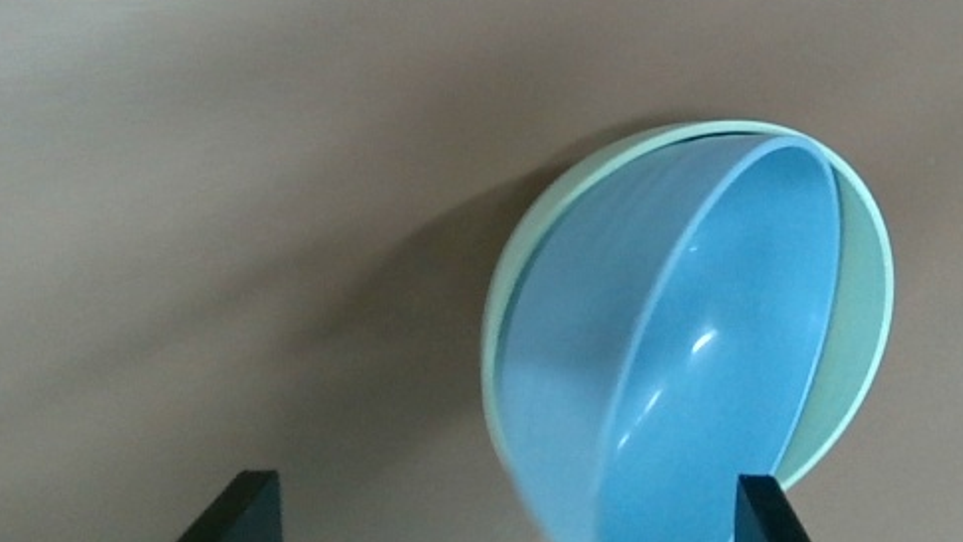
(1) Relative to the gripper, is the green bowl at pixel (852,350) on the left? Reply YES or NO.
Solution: NO
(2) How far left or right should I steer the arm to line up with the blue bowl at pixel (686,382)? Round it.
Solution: 0.05 m right
